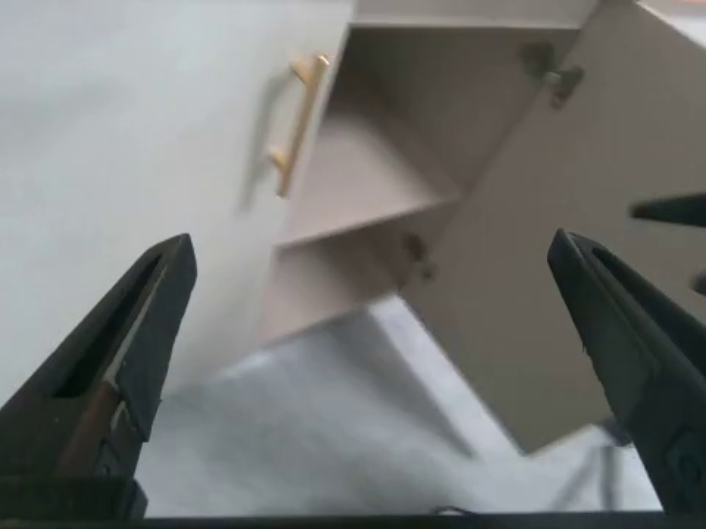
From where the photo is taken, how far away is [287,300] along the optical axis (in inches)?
34.31

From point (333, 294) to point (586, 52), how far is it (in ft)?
1.82

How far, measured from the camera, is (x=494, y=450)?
1.04 metres

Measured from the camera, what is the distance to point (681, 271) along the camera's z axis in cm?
60.1

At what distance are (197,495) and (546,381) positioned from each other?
61.4 cm

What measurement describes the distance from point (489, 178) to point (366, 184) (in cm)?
20.1

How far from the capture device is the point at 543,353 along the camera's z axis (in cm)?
81.2

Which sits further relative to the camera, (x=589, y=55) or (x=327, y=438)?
(x=327, y=438)

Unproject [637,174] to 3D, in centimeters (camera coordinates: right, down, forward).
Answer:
(35.2, -11.2, 60.3)

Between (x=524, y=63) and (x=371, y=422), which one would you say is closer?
(x=524, y=63)

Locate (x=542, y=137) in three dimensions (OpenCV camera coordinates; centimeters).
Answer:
(26.6, -18.0, 68.6)

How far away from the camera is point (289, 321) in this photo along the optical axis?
85.0 centimetres

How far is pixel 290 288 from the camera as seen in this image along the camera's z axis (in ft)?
2.92

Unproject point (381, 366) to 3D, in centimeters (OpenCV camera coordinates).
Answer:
(6.1, 22.1, 103.9)

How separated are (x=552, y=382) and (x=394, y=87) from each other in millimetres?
593

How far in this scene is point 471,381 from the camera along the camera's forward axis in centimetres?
96.6

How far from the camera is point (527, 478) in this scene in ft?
3.40

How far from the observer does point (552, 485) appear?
1.05m

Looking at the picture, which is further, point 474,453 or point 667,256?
point 474,453

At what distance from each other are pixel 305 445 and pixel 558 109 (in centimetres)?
69.4

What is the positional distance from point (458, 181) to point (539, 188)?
0.15 metres
